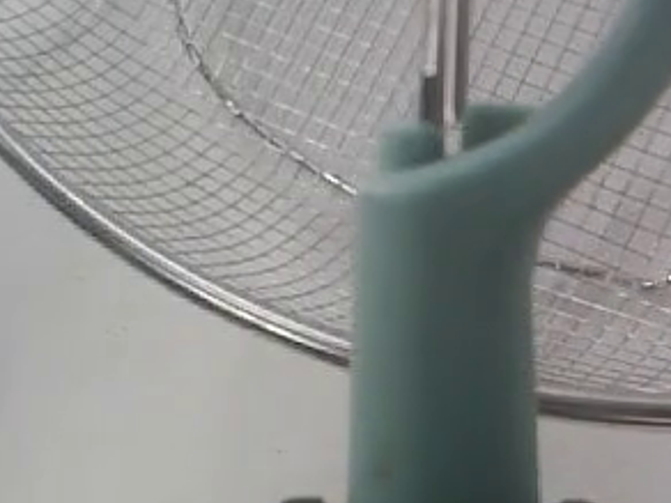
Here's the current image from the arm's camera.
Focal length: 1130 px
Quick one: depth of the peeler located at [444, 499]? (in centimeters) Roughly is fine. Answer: Around 10 centimeters
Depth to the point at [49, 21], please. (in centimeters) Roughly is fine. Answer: Around 36 centimeters
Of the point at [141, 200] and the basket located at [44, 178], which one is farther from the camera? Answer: The point at [141, 200]
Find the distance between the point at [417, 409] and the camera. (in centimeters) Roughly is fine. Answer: Around 10 centimeters
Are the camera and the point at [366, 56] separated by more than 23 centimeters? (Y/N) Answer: Y
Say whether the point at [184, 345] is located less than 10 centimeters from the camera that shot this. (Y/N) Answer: N
